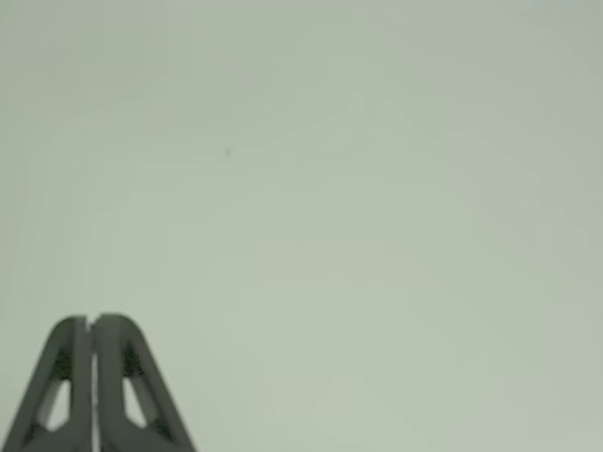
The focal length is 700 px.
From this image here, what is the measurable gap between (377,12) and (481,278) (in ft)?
0.975

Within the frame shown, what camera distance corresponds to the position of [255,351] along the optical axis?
0.770m

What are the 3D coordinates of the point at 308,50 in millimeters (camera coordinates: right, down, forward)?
(4, -149, 638)

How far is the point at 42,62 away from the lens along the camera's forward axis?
581 mm

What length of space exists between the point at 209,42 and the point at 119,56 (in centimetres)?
7.7

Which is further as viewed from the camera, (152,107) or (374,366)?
(374,366)

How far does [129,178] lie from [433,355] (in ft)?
1.272

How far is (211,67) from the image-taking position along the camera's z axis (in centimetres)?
62.3

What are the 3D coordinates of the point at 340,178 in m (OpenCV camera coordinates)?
(0.033, -0.044, 0.699)

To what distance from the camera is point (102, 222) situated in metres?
0.662

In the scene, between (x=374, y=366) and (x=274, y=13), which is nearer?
(x=274, y=13)

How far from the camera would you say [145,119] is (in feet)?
2.057

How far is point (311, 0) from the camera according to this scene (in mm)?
619

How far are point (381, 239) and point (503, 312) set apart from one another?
163mm

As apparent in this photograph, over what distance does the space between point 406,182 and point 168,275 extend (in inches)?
9.43

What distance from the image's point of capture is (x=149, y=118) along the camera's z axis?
24.74 inches

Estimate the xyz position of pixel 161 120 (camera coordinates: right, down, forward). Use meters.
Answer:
(-0.123, -0.096, 0.632)

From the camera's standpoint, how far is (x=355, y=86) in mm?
663

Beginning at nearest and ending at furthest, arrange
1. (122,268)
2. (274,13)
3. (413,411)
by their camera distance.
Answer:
(274,13) < (122,268) < (413,411)

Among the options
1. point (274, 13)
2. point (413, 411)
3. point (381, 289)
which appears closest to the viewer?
point (274, 13)

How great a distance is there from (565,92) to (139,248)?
0.398 metres

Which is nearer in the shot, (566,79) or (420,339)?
(566,79)

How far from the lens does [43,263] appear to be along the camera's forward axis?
666 millimetres
